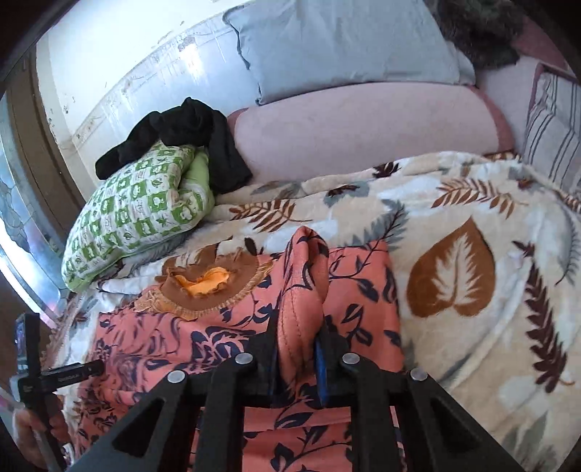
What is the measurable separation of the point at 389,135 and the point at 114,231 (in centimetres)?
59.4

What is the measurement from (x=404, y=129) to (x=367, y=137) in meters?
0.084

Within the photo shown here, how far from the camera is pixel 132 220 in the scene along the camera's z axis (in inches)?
13.78

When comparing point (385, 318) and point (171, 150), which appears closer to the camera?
point (385, 318)

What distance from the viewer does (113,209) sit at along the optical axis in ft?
1.130

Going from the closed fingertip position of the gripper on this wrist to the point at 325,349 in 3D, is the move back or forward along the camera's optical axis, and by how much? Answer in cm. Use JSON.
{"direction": "back", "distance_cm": 4.6}

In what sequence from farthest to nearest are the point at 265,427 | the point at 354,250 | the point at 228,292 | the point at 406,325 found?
the point at 228,292, the point at 354,250, the point at 406,325, the point at 265,427

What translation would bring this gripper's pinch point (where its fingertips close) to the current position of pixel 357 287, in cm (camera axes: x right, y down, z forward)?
(6.0, -0.6, 8.3)

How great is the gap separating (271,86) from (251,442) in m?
0.654

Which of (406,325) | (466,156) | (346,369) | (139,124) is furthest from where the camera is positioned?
(139,124)

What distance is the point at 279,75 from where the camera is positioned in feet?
1.363

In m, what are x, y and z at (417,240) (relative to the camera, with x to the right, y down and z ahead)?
(0.161, -0.020, 0.265)

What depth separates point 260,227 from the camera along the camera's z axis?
391 mm

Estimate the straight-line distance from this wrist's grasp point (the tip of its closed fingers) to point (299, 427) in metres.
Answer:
0.107

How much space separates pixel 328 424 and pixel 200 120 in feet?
1.905

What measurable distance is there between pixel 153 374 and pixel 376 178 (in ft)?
1.503

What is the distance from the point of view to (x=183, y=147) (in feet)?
1.473

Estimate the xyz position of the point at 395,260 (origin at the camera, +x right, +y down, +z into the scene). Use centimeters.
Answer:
(12.3, 0.5, 25.5)

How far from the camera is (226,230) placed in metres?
0.409

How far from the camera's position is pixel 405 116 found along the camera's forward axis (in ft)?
1.166

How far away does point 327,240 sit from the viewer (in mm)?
304

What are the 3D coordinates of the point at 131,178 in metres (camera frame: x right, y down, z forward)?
(-0.342, -0.162, 0.356)

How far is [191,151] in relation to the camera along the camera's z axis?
45.9cm

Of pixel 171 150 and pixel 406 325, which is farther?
pixel 171 150

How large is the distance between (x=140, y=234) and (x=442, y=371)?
0.512 m

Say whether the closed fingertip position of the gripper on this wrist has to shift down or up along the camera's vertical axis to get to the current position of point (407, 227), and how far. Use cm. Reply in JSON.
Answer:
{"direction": "up", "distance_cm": 7.7}

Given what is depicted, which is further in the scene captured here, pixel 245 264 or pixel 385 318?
pixel 245 264
